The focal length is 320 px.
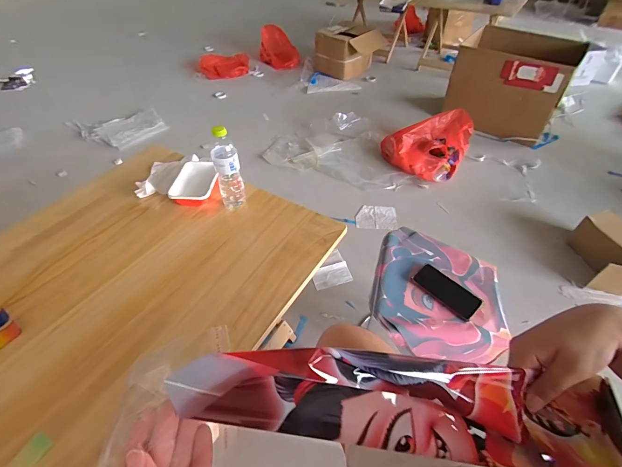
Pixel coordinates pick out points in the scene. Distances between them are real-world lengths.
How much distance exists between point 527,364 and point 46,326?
843 mm

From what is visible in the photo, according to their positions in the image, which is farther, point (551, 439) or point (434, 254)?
point (434, 254)

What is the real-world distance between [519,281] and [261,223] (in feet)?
3.566

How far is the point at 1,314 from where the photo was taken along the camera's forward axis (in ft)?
2.205

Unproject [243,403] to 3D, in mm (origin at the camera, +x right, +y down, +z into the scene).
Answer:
(-54, 137, 259)

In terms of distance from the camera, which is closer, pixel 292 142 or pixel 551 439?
pixel 551 439

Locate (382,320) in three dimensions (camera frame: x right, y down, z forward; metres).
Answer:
(0.171, 0.209, 0.771)

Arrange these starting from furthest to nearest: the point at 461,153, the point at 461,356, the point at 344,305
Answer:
1. the point at 461,153
2. the point at 344,305
3. the point at 461,356

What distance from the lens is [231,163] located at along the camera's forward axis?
2.666 ft

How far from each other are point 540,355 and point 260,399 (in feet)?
1.033

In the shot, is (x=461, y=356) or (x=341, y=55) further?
(x=341, y=55)

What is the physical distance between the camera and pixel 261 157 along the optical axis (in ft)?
6.368

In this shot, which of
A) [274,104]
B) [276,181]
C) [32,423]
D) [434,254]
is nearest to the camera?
[32,423]

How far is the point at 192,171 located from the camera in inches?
38.78

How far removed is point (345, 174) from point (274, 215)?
101.4 centimetres

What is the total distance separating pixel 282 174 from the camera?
190.4cm

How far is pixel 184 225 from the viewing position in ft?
2.813

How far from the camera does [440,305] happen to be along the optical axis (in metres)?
0.812

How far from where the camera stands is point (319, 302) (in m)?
1.316

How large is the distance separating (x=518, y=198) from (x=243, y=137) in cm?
161.6

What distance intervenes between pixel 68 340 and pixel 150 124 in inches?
78.62

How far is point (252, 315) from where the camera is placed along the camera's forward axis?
2.203 ft

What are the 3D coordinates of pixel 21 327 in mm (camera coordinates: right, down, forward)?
(-587, 190, 652)
